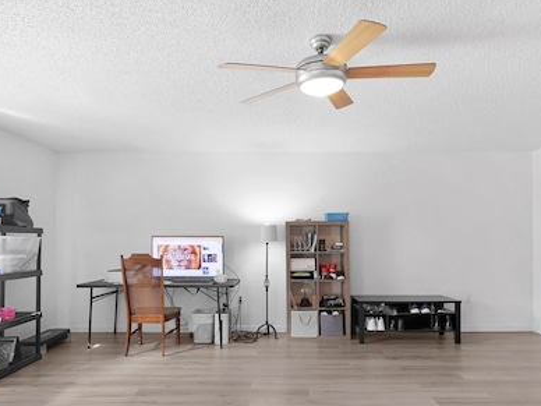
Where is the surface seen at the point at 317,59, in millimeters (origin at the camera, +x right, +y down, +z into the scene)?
(272, -820, 2569)

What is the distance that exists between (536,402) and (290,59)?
293 cm

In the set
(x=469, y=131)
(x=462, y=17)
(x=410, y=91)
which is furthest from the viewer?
(x=469, y=131)

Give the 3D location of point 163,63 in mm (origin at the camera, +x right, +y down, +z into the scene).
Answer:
(-709, -912, 2947)

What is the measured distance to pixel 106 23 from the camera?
7.99 ft

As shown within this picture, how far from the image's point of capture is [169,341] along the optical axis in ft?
16.1

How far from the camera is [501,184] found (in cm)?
556

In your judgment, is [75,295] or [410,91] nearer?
[410,91]

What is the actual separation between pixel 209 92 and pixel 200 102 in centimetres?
26

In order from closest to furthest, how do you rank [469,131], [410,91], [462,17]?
[462,17]
[410,91]
[469,131]

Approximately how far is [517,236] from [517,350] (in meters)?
1.70

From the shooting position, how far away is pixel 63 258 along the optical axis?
5476 millimetres

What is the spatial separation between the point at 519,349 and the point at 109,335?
189 inches

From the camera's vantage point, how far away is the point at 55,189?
556 centimetres

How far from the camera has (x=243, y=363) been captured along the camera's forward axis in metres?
3.94

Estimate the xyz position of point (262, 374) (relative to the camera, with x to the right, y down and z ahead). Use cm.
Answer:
(-7, 151, 358)

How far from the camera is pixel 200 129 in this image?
4490 millimetres

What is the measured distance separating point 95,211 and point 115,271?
93 cm

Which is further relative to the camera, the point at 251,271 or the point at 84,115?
the point at 251,271

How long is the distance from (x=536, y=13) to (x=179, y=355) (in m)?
3.96

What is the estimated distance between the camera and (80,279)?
5445 millimetres

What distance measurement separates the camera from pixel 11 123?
4322 millimetres

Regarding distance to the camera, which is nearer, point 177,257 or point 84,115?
point 84,115
